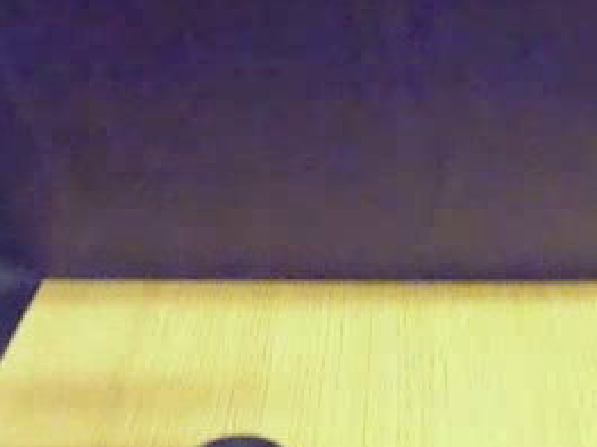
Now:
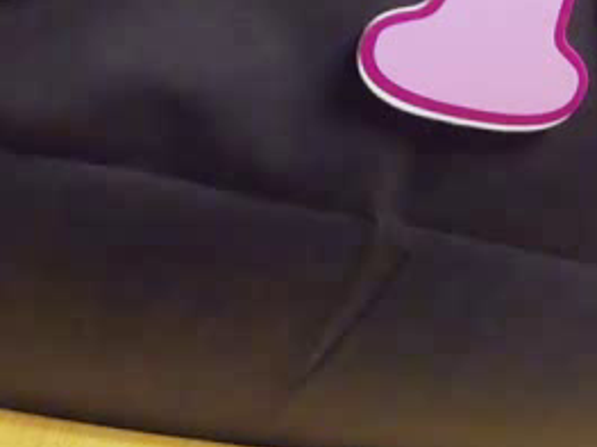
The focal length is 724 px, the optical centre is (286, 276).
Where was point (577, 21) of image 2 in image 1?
out of view
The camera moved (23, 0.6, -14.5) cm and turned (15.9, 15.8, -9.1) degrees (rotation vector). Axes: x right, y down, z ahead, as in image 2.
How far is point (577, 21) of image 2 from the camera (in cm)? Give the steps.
Same point in image 1: out of view, so can't triangulate
Depth by eye ≈ 32.3 cm
